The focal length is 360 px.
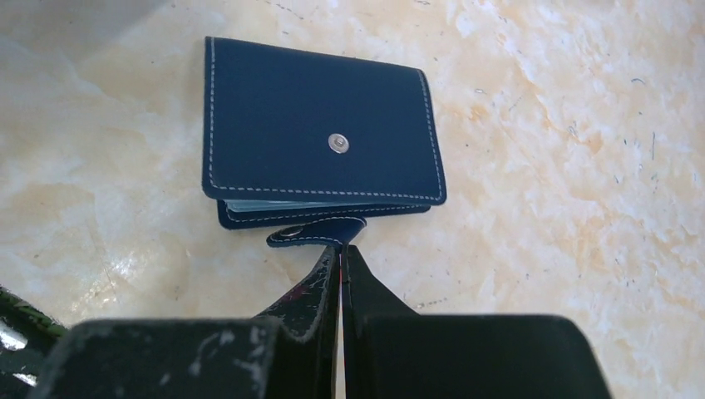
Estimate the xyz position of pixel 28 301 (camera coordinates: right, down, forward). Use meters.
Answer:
(-0.114, 0.035, 0.125)

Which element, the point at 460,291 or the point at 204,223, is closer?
the point at 204,223

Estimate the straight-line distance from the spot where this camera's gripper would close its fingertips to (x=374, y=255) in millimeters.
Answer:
36

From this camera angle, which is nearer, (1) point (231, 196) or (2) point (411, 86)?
(1) point (231, 196)

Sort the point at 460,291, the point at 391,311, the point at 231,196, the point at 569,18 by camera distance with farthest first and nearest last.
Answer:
the point at 569,18, the point at 460,291, the point at 231,196, the point at 391,311

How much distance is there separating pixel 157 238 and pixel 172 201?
0.052ft

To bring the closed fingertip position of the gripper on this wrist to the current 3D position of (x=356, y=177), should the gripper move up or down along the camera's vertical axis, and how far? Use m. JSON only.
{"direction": "up", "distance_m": 0.030}

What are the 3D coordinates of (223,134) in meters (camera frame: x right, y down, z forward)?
(-0.047, -0.024, 0.129)

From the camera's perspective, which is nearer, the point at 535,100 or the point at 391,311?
the point at 391,311

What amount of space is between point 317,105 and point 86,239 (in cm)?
10.1

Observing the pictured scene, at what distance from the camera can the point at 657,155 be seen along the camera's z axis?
29.6 centimetres

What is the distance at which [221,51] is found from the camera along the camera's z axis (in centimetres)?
13.9

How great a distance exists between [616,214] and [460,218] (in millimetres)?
149

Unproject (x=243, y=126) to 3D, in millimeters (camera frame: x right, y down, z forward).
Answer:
(-41, -28, 133)

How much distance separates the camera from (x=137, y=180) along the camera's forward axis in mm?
141

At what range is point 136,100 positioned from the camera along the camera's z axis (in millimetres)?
143

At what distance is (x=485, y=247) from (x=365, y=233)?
7.9cm

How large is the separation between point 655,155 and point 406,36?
24.7 cm

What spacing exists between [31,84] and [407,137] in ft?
0.48

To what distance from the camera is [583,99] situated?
0.26m

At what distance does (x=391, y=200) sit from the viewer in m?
0.15

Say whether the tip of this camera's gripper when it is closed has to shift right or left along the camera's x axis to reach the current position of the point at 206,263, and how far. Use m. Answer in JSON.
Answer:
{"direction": "left", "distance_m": 0.057}

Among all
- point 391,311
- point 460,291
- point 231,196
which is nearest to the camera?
point 391,311

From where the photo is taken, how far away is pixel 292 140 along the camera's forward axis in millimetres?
140

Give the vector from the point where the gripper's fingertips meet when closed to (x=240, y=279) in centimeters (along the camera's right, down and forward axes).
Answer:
(-4.4, 1.3, 0.5)

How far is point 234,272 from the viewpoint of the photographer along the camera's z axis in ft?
0.50

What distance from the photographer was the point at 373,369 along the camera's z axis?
3.2 cm
